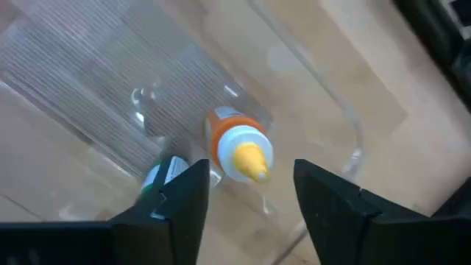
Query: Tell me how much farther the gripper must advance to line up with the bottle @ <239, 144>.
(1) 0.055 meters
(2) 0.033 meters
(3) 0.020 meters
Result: (2)
